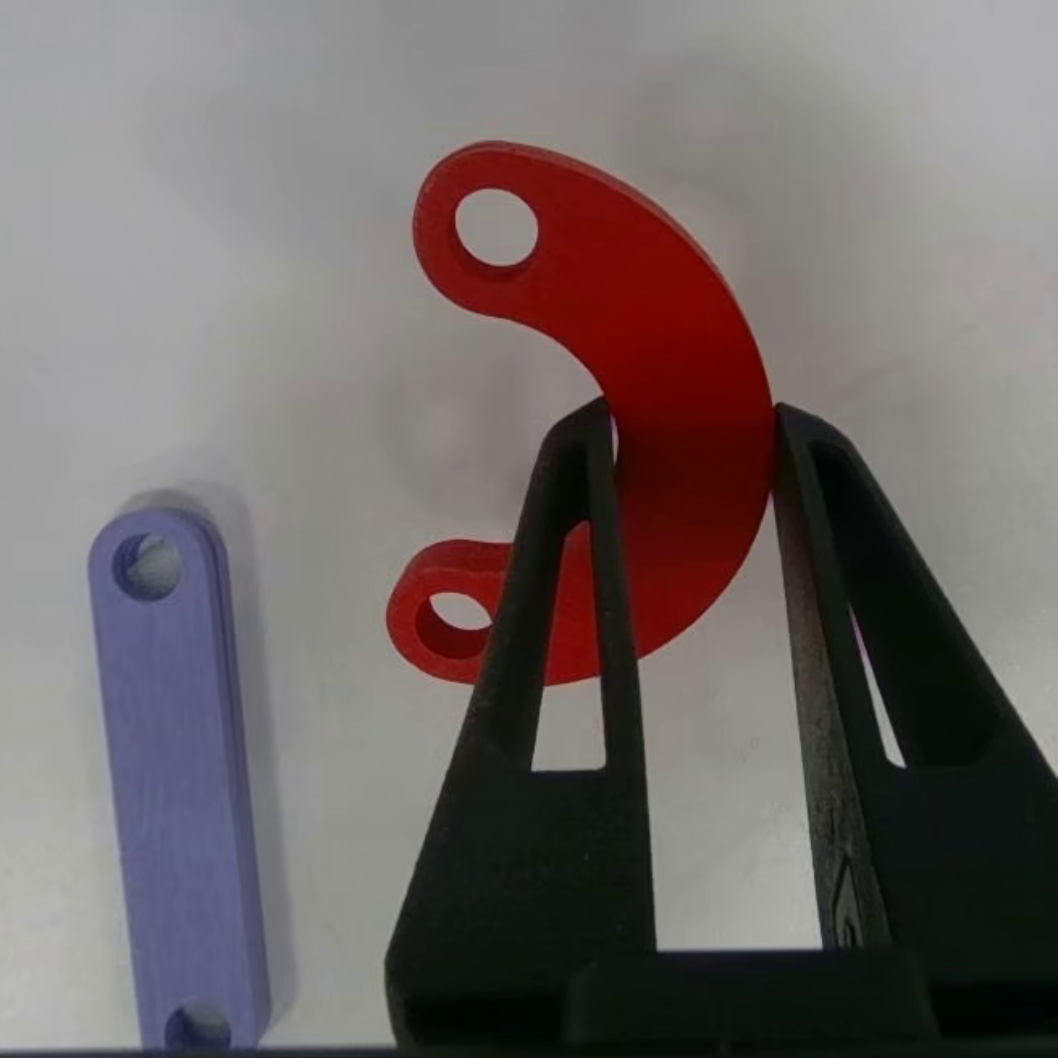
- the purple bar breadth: 2.0 centimeters
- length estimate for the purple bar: 7.8 centimeters
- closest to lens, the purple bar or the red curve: The red curve
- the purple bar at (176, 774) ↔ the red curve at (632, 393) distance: 9.3 centimeters
